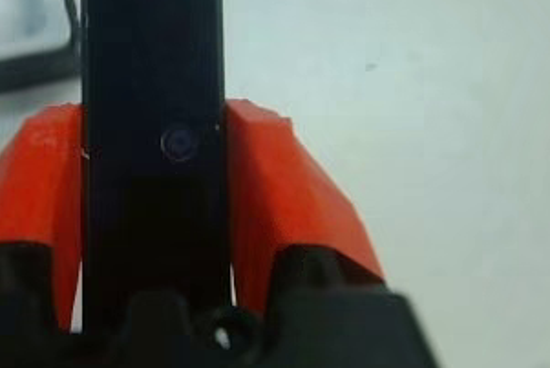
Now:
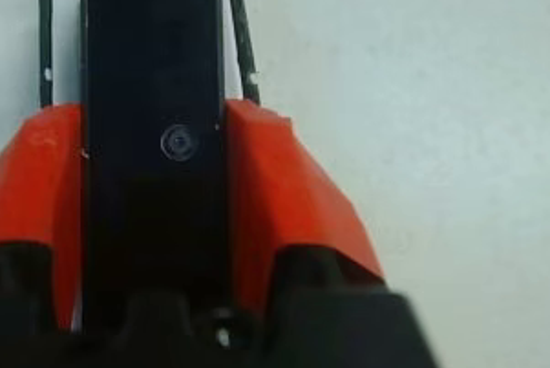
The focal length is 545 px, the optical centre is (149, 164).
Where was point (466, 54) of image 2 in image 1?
out of view
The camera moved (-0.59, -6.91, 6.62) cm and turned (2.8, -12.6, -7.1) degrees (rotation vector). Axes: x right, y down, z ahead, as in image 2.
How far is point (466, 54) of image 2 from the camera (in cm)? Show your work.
Same point in image 1: out of view, so can't triangulate
Depth: about 13.8 cm
